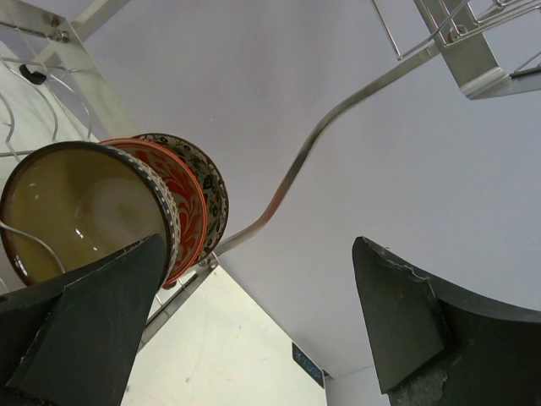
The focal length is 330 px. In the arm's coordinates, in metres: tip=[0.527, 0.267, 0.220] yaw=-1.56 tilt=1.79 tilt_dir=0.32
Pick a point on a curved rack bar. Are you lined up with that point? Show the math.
Curved rack bar: pixel (428, 52)
Where the gripper would land if it went straight down: (5, 392)
Error right in the image ≈ 0.019 m
Error up in the image ≈ 0.157 m
Image right, in the arm's axes = (cos(yaw), sin(yaw)) = (cos(-1.56), sin(-1.56)) = (0.011, -1.000)
Image up, in the arm's axes = (-sin(yaw), cos(yaw)) = (1.000, 0.011)
Move = error right × image right + error up × image up = 0.019 × (0.011, -1.000) + 0.157 × (1.000, 0.011) = (0.157, -0.017) m
New position = tip + move = (0.527, 0.267) + (0.157, -0.017) = (0.684, 0.250) m
Distance to move = √(0.157² + (-0.017)²) = 0.158 m
Lined up (within 0.02 m)? 0.158 ≥ 0.02, so no
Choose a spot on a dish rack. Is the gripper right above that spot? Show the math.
Dish rack: pixel (57, 67)
Where the gripper would land if it went straight down: (5, 392)
Error right in the image ≈ -0.157 m (measured in the arm's xy plane; from this camera angle, the point appears right of the landing spot)
Error up in the image ≈ 0.217 m
Image right, in the arm's axes = (cos(yaw), sin(yaw)) = (cos(-1.56), sin(-1.56)) = (0.011, -1.000)
Image up, in the arm's axes = (-sin(yaw), cos(yaw)) = (1.000, 0.011)
Move = error right × image right + error up × image up = -0.157 × (0.011, -1.000) + 0.217 × (1.000, 0.011) = (0.215, 0.159) m
New position = tip + move = (0.527, 0.267) + (0.215, 0.159) = (0.742, 0.426) m
Distance to move = √(0.215² + 0.159²) = 0.267 m
Lined up (within 0.02 m)? 0.267 ≥ 0.02, so no
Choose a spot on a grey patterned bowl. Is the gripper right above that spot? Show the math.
Grey patterned bowl: pixel (198, 161)
Where the gripper would land if it went straight down: (5, 392)
Error right in the image ≈ -0.022 m (measured in the arm's xy plane; from this camera angle, the point appears right of the landing spot)
Error up in the image ≈ 0.126 m
Image right, in the arm's axes = (cos(yaw), sin(yaw)) = (cos(-1.56), sin(-1.56)) = (0.011, -1.000)
Image up, in the arm's axes = (-sin(yaw), cos(yaw)) = (1.000, 0.011)
Move = error right × image right + error up × image up = -0.022 × (0.011, -1.000) + 0.126 × (1.000, 0.011) = (0.126, 0.023) m
New position = tip + move = (0.527, 0.267) + (0.126, 0.023) = (0.653, 0.290) m
Distance to move = √(0.126² + 0.023²) = 0.128 m
Lined up (within 0.02 m)? 0.128 ≥ 0.02, so no
